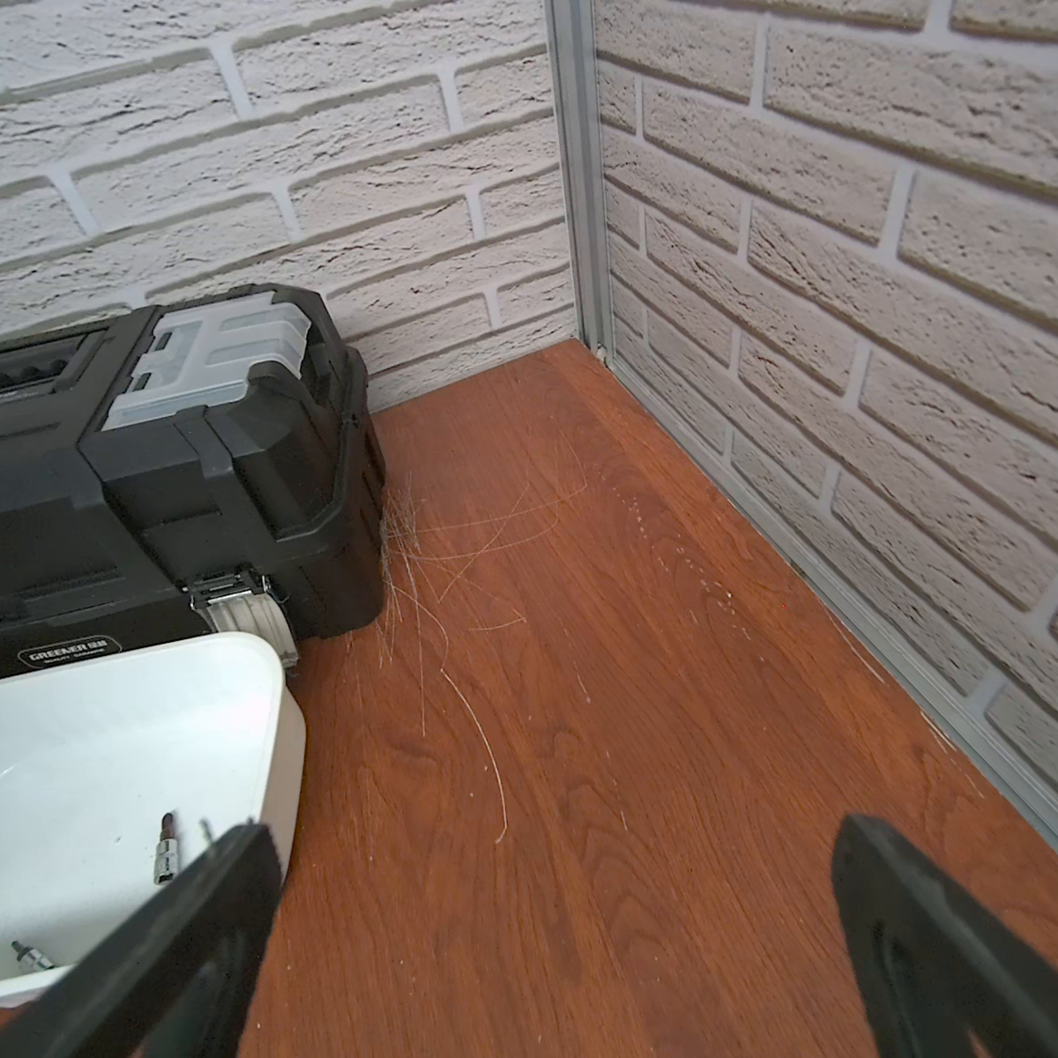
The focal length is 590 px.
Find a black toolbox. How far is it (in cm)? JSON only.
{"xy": [38, 501], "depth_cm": 31.5}
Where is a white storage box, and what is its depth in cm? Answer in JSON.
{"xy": [62, 755], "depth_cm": 38.8}
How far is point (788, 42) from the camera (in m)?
0.323
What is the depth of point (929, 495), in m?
0.346
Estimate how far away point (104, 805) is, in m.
0.367
